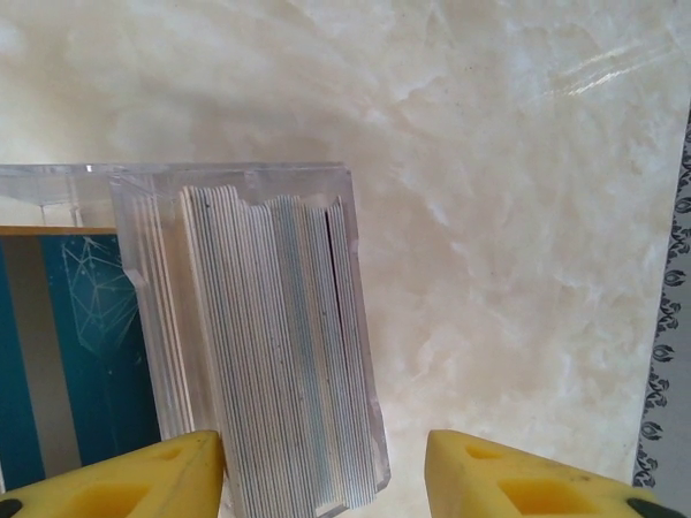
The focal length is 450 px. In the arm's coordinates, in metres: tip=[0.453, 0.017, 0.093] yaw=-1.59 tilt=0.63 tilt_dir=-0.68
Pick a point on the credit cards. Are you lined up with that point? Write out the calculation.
Credit cards: pixel (276, 345)
Where the gripper would land if it went straight down: (313, 443)
Gap right in the picture ≈ -0.009 m
Gap up in the picture ≈ 0.021 m
Picture right, in the arm's axes = (cos(yaw), sin(yaw)) = (cos(-1.59), sin(-1.59)) = (-0.019, -1.000)
Picture up, in the arm's axes = (-sin(yaw), cos(yaw)) = (1.000, -0.019)
Move = gap right * picture right + gap up * picture up = -0.009 * (-0.019, -1.000) + 0.021 * (1.000, -0.019) = (0.021, 0.009) m
Target = tip + move = (0.453, 0.017) + (0.021, 0.009) = (0.474, 0.026) m
Length of the move = sqrt(0.021^2 + 0.009^2) = 0.023 m
Lined up (within 0.02 m)? 0.023 >= 0.02, so no
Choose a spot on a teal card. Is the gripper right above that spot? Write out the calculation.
Teal card: pixel (58, 345)
Where the gripper would land if it went straight down: (313, 443)
Gap right in the picture ≈ -0.049 m
Gap up in the picture ≈ 0.023 m
Picture right, in the arm's axes = (cos(yaw), sin(yaw)) = (cos(-1.59), sin(-1.59)) = (-0.019, -1.000)
Picture up, in the arm's axes = (-sin(yaw), cos(yaw)) = (1.000, -0.019)
Move = gap right * picture right + gap up * picture up = -0.049 * (-0.019, -1.000) + 0.023 * (1.000, -0.019) = (0.024, 0.049) m
Target = tip + move = (0.453, 0.017) + (0.024, 0.049) = (0.477, 0.066) m
Length of the move = sqrt(0.024^2 + 0.049^2) = 0.055 m
Lined up (within 0.02 m)? 0.055 >= 0.02, so no
